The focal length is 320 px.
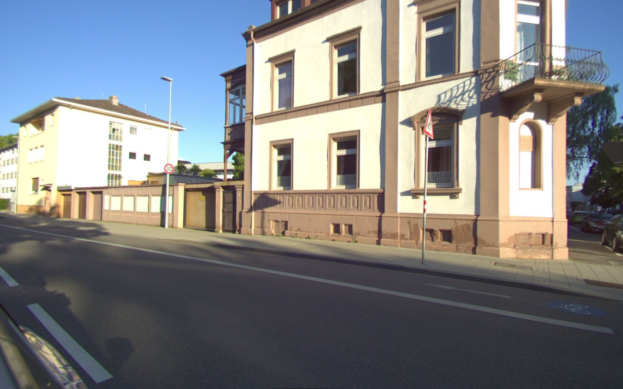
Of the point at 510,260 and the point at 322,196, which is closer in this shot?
the point at 510,260

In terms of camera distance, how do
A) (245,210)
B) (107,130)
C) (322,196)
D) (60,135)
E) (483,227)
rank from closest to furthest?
(483,227) → (322,196) → (245,210) → (60,135) → (107,130)

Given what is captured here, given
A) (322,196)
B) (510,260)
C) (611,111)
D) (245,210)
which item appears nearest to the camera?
(510,260)

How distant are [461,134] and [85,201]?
1135 inches

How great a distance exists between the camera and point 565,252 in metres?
9.52

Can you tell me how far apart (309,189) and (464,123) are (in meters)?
6.10

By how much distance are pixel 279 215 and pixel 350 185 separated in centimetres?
354

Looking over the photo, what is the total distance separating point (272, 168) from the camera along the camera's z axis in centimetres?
1468

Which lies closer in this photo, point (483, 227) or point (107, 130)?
point (483, 227)

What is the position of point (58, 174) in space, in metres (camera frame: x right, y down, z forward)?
(-23.05, -1.71, 30.10)

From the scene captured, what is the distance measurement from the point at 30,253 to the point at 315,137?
9.92 m

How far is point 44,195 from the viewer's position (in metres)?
31.6

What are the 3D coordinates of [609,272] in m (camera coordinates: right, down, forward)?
(7.11, 1.80, 7.61)

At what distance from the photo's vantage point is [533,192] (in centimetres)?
958

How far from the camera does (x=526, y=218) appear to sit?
9.46 meters

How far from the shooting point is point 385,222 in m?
11.2

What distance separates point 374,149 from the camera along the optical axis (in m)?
11.8

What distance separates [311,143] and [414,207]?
4.91 metres

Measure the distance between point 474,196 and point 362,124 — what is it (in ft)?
15.0

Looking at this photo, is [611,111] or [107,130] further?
[107,130]

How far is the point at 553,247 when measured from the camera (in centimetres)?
952

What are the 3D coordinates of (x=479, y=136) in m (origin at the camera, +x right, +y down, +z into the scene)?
(5.20, -1.68, 9.75)

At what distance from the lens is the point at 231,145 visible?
55.2ft
